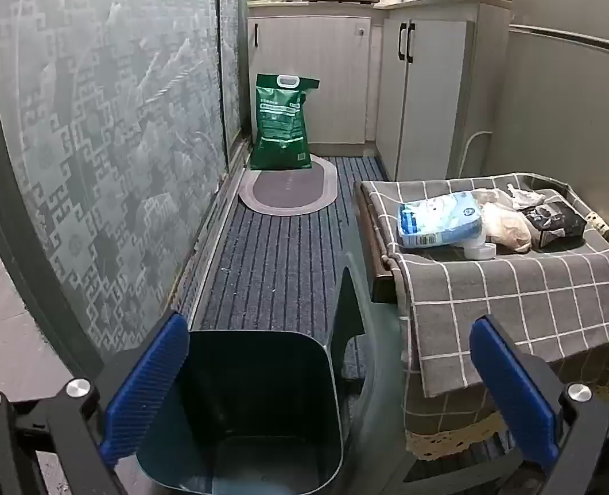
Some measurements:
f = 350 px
From the viewpoint, the teal bin at (248, 409) is farther than the checked cloth at (530, 294) by approximately 287 millimetres.
The camera sees the point at (439, 304) at a depth of 249 millimetres.
Between the point at (349, 28) and the point at (390, 385), the one closer to the camera is the point at (390, 385).
Of the point at (394, 398) and the point at (270, 283), nearest the camera position is the point at (394, 398).
The estimated depth of the point at (334, 169) from the camera is 1536 millimetres.
Measured point to point, the point at (390, 385) and the point at (439, 304) are 84 millimetres apart.
Taking depth into account, the point at (394, 398) and the teal bin at (248, 409) are 348 millimetres apart.
